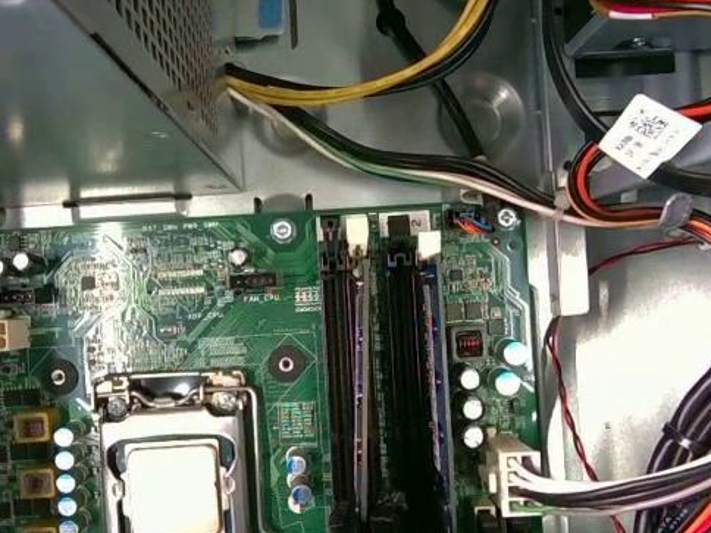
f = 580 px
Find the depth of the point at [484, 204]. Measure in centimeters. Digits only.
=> 19.2
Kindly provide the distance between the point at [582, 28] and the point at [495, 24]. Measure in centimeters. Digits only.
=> 3.1
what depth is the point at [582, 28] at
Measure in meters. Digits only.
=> 0.187
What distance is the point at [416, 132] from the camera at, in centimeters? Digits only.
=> 20.5
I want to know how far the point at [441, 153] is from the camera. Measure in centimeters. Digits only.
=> 20.5
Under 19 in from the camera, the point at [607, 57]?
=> Yes
